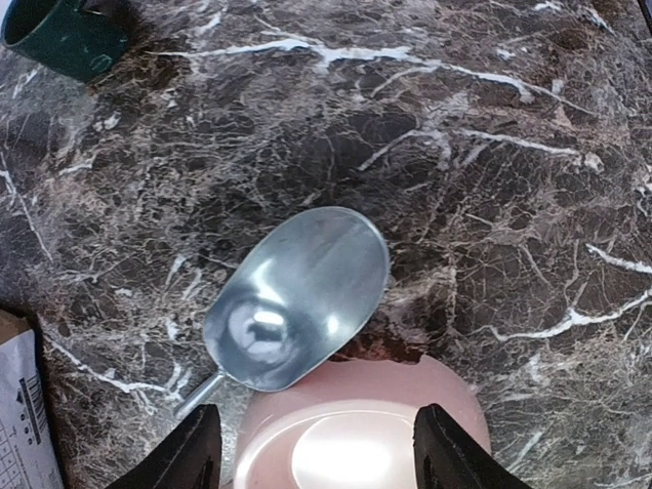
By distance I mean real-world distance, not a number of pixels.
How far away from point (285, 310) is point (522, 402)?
16.5 centimetres

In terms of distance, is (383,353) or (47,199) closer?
(383,353)

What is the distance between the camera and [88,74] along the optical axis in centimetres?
21.8

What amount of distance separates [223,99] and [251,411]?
195mm

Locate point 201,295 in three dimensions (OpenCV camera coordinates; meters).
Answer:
(-0.079, 0.033, 0.213)

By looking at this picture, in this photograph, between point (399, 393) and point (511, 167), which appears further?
point (511, 167)

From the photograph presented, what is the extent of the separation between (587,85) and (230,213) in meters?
0.263

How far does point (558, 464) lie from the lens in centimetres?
18.0

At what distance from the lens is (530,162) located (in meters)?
0.189

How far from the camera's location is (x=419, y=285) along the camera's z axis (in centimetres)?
19.7

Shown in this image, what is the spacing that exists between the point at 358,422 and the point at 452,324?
3.25 inches

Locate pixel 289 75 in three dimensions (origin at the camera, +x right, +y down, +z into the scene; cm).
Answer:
(-2.3, -10.9, 20.8)

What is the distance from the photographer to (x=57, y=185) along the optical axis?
0.232 metres

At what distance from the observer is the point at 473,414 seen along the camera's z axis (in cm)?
16.7

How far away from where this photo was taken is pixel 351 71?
8.01 inches

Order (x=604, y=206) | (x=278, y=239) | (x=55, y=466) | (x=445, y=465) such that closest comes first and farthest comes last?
1. (x=445, y=465)
2. (x=278, y=239)
3. (x=604, y=206)
4. (x=55, y=466)

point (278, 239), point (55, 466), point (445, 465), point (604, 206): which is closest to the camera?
point (445, 465)

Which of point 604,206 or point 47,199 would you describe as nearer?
point 604,206

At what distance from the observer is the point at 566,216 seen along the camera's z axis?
18.5 cm

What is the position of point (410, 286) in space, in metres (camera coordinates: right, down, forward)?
(0.049, 0.024, 0.197)

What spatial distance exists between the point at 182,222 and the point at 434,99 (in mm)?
177

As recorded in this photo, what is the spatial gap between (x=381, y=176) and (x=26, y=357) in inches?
12.24

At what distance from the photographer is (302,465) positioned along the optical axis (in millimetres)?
199
